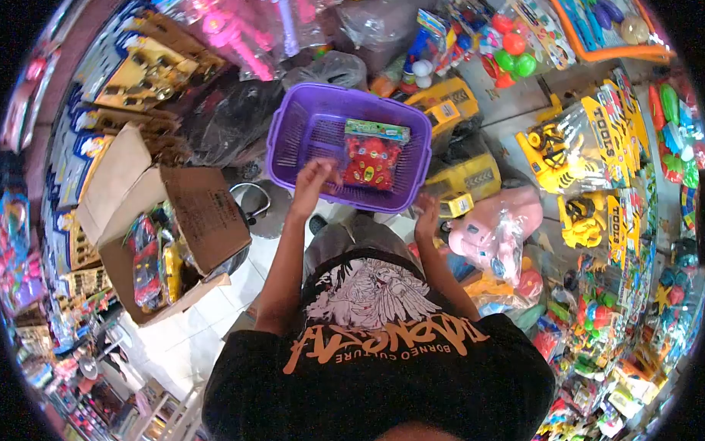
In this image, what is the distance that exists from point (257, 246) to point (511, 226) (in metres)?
1.44

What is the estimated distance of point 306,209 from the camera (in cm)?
44.5

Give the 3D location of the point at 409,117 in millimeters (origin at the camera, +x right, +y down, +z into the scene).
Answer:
(155, -280, 589)

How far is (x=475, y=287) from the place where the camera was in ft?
3.30

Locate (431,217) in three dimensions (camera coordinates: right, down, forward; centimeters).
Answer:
(20.0, -0.8, 57.7)

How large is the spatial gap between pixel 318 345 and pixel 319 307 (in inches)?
5.14

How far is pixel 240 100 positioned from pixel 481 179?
111.6cm

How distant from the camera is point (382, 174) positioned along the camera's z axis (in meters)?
0.69

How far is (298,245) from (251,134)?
2.395ft

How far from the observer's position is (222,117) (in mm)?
789

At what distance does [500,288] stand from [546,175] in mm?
719

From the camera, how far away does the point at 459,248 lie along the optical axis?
101.7 centimetres

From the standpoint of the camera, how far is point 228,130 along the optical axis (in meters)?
0.85

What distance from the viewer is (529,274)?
81.0 centimetres

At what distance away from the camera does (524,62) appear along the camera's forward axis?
347 mm

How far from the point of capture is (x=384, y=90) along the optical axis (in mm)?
991

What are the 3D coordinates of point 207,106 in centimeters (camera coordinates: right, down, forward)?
(-59.6, -46.7, 74.7)

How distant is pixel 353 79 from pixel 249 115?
18.42 inches
